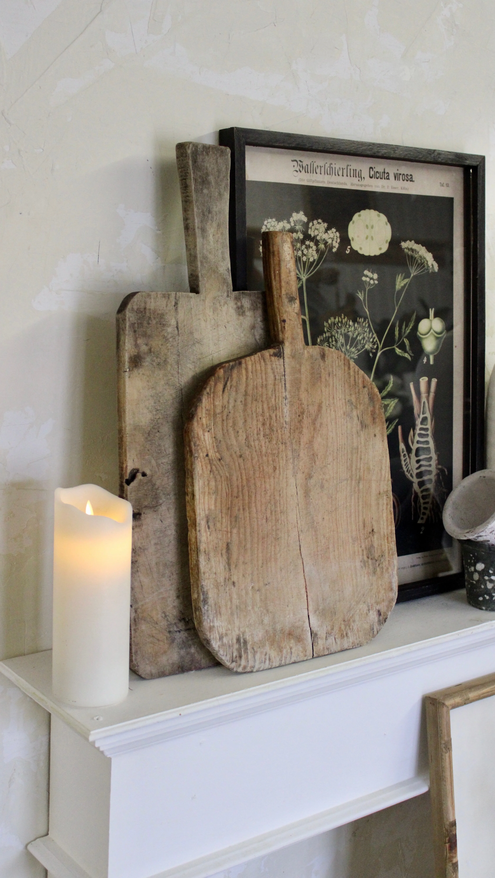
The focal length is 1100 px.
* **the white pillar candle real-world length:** 19.7 cm.
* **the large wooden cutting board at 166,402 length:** 50.6 cm.
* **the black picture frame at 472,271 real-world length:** 55.0 cm.
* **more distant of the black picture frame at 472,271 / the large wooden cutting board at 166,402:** The black picture frame.
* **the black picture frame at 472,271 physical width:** 29.9 cm.
